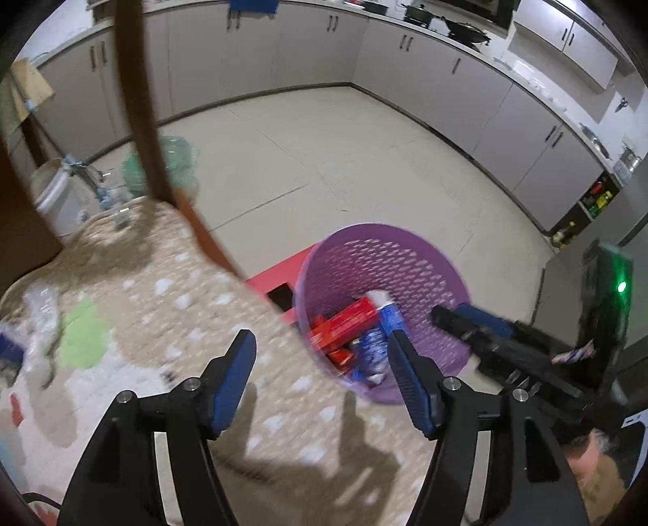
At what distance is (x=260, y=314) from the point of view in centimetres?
19.5

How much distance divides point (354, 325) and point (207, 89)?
4.987 feet

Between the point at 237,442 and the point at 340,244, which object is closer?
the point at 237,442

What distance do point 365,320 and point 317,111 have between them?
4.825ft

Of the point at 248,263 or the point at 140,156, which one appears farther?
the point at 248,263

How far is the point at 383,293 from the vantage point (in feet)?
1.27

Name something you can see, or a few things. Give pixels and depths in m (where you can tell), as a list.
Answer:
- white bucket (53,198)
- patterned tablecloth (134,324): 0.169 m

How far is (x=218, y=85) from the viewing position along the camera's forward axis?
1.09 meters

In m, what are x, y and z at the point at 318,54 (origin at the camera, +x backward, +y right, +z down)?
(-1.316, -0.025, -1.567)

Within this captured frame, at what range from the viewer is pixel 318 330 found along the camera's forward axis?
0.38m

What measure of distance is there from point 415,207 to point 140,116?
1.04 metres

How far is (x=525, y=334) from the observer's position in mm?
156

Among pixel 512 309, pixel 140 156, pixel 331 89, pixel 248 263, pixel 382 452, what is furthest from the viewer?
pixel 331 89

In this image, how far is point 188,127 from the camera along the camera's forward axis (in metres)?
1.05

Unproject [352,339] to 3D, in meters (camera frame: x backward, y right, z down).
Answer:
(-0.373, 0.047, 0.108)

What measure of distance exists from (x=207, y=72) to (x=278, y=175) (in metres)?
0.87

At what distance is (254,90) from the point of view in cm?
129.4

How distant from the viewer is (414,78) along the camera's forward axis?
1341mm
